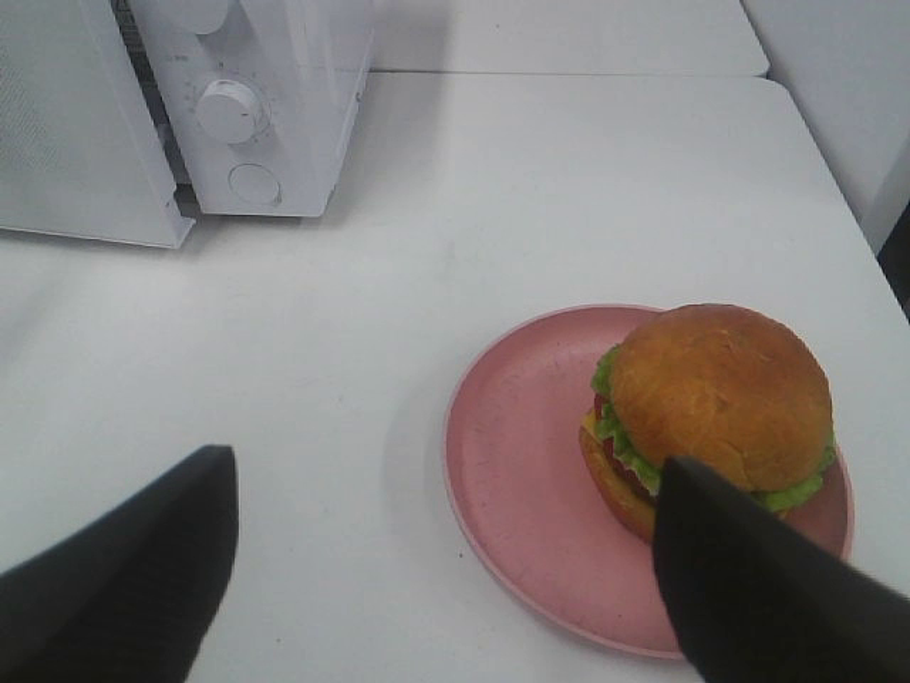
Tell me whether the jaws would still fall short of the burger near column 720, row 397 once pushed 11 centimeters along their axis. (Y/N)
Y.

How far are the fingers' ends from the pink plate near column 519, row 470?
Something like 26.4 centimeters.

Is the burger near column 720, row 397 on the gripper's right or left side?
For the burger near column 720, row 397, it's right.

